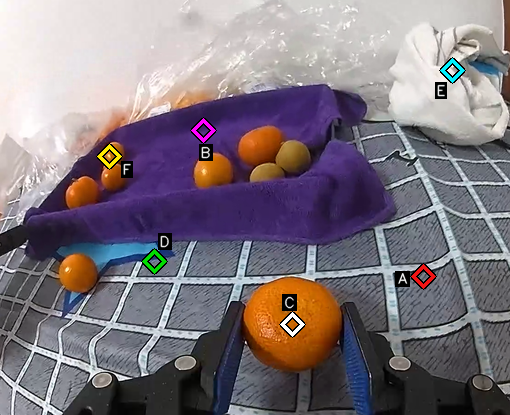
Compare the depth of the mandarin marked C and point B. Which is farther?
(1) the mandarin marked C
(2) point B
2
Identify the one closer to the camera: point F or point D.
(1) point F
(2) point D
2
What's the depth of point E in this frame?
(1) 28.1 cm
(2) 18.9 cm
2
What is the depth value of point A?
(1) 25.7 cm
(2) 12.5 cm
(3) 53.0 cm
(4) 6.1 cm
2
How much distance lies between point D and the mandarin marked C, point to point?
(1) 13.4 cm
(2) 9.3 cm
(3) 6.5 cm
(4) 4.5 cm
1
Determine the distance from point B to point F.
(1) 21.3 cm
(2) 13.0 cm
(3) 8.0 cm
2
